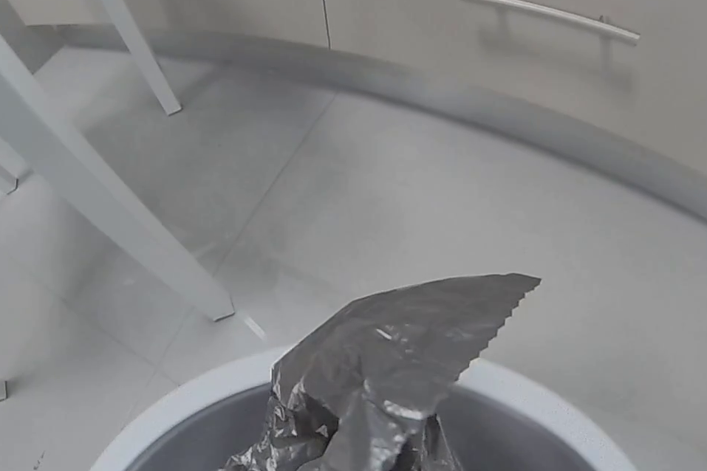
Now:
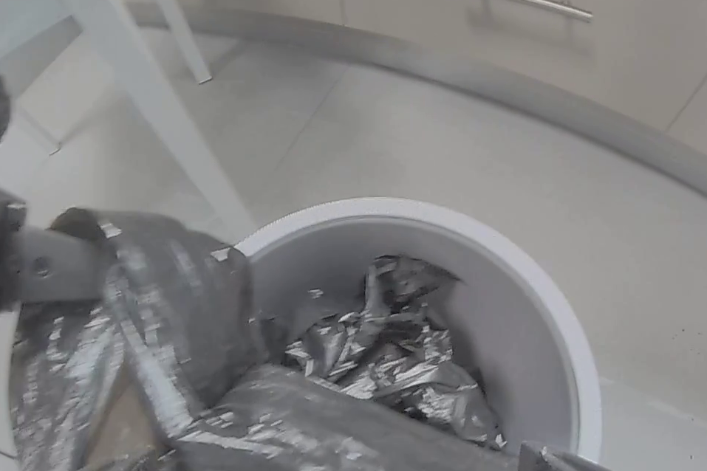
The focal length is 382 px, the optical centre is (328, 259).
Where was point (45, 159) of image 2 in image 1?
[1, 198]
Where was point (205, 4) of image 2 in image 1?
[173, 26]
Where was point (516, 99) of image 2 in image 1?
[530, 133]
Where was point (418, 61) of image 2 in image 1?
[417, 89]
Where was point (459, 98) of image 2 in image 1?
[465, 132]
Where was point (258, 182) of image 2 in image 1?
[230, 236]
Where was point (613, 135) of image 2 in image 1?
[642, 174]
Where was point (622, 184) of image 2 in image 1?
[653, 231]
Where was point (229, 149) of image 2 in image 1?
[197, 195]
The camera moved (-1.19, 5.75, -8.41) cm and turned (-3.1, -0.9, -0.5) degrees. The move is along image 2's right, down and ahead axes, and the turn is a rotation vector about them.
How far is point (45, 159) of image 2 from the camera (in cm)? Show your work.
Match in image 1: (1, 198)
Lens distortion: too large to triangulate
Estimated depth ≈ 63.9 cm
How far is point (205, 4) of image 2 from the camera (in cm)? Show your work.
Match in image 1: (173, 26)
Lens distortion: too large to triangulate
Estimated depth ≈ 57.1 cm
